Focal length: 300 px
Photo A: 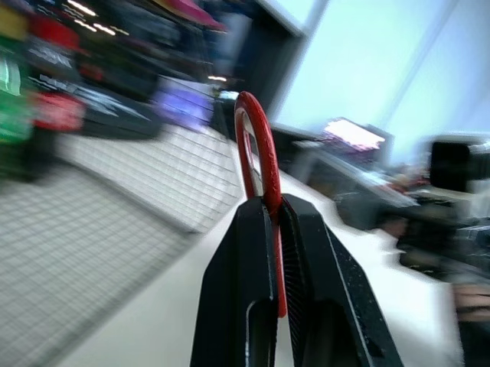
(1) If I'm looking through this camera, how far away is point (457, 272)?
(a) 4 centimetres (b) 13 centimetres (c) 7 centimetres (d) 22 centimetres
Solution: d
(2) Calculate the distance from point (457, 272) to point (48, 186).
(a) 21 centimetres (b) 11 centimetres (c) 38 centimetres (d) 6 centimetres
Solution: c
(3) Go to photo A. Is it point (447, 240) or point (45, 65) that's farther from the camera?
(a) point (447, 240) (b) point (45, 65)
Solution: b
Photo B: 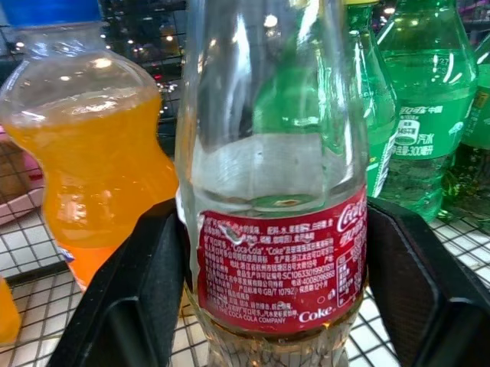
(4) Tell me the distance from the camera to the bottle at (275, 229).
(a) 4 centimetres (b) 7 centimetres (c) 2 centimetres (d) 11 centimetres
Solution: b
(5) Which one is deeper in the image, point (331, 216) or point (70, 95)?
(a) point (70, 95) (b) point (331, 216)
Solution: a
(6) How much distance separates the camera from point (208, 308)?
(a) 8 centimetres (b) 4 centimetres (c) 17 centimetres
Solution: a
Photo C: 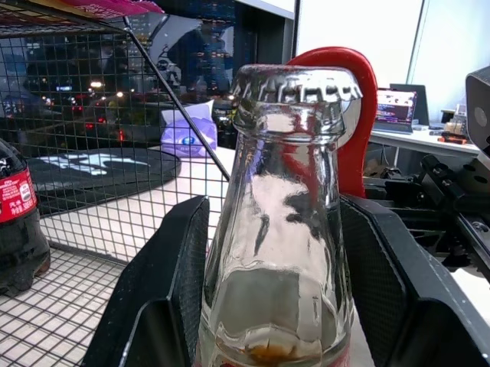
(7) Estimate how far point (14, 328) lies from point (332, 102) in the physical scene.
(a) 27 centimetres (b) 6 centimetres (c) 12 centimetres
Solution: a
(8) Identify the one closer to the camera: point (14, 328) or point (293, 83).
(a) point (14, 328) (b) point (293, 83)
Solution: b
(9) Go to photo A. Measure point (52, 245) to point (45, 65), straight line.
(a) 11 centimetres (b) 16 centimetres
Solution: b
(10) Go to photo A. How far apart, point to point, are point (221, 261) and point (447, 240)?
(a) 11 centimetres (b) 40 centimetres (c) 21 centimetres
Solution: c
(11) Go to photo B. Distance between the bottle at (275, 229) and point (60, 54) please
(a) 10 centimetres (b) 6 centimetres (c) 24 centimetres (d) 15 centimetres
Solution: a
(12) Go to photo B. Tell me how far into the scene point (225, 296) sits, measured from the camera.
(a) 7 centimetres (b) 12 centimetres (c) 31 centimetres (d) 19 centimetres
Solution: a
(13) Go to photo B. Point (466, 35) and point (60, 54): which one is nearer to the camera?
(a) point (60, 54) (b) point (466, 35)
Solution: a
